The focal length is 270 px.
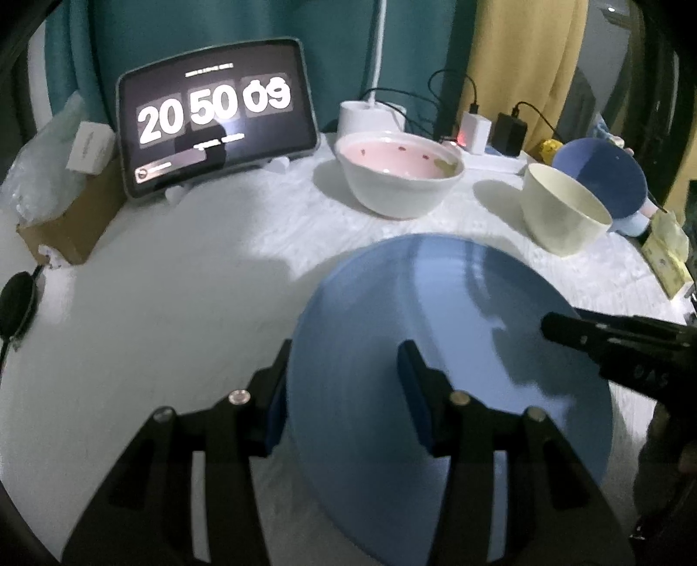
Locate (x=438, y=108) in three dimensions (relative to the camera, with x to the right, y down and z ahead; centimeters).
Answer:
(15.3, -28.4, 35.5)

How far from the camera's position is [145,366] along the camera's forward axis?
12.8cm

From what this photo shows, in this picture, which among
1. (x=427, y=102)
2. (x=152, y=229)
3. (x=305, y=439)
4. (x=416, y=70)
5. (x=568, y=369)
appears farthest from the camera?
(x=427, y=102)

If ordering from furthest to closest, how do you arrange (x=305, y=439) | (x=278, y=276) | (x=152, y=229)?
(x=152, y=229)
(x=278, y=276)
(x=305, y=439)

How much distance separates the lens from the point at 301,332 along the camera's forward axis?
0.355ft

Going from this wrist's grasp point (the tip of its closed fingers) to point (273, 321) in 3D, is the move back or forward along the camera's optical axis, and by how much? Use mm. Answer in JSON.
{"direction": "forward", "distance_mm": 29}

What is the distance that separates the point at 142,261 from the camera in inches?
7.27

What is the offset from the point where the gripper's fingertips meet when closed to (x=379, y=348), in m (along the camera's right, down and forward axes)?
(0.017, -0.001, -0.001)

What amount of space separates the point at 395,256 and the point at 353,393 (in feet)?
0.28

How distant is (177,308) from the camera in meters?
0.16

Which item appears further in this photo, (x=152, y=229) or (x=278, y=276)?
(x=152, y=229)

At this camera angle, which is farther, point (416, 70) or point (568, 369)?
point (416, 70)

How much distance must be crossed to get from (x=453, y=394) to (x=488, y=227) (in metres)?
0.22

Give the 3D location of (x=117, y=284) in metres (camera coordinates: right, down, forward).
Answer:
(-0.195, 0.003, 0.167)

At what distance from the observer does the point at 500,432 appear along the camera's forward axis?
0.06 meters

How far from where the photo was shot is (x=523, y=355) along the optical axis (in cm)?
13.2

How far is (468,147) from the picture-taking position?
12.64 inches

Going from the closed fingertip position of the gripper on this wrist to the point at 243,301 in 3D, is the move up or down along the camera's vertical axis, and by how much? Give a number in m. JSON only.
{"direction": "up", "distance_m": 0.021}

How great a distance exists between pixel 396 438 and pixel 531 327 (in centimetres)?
11.3

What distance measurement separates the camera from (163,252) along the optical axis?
0.634 feet

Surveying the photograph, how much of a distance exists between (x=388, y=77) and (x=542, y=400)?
41.0 centimetres

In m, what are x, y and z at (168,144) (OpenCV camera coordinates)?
(-0.200, -0.154, 0.223)

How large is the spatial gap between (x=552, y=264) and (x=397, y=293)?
0.639 ft

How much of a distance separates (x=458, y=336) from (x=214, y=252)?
18.6 centimetres

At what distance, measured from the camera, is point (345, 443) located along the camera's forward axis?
92 mm

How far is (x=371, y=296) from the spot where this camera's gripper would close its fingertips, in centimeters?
3.3

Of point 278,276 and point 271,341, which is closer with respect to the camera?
point 271,341
